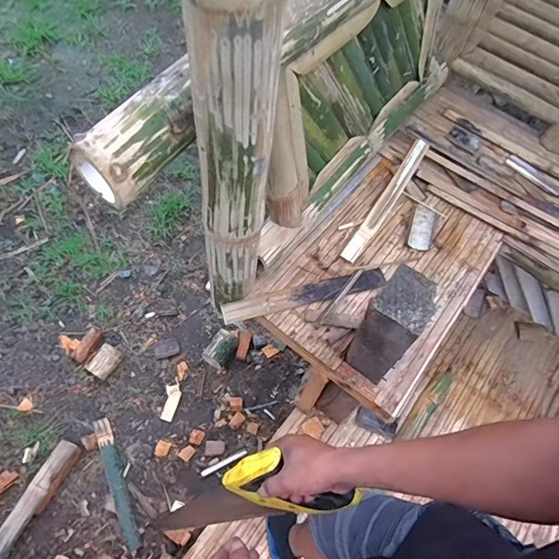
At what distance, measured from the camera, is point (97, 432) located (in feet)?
5.089

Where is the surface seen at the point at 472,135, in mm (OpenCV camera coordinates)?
(630, -470, 1383)

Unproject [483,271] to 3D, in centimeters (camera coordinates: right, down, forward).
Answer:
(54.1, -2.2, 112.6)

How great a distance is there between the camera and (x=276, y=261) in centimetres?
100.5

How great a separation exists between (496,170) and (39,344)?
179.0cm

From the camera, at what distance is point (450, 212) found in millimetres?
1213

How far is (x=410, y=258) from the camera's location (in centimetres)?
112.2

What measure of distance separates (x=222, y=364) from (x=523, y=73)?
141.9 centimetres

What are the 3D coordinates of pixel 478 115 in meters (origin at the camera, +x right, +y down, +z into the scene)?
(0.678, -0.556, 1.442)

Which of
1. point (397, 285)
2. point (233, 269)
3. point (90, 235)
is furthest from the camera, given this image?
point (90, 235)

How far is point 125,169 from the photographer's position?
0.548 meters

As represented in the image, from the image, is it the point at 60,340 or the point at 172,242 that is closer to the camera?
the point at 60,340

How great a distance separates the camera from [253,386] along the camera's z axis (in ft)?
5.524

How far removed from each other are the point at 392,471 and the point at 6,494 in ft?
5.084

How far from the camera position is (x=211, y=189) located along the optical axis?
647 mm

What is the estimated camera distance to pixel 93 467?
4.903 feet

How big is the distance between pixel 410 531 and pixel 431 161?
105.5cm

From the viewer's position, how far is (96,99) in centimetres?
253.1

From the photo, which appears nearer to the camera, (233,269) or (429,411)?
(233,269)

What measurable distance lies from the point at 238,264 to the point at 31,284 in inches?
55.52

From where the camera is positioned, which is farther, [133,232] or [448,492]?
[133,232]

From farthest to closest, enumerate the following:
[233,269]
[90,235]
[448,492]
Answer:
[90,235] → [233,269] → [448,492]

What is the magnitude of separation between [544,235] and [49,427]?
1763mm
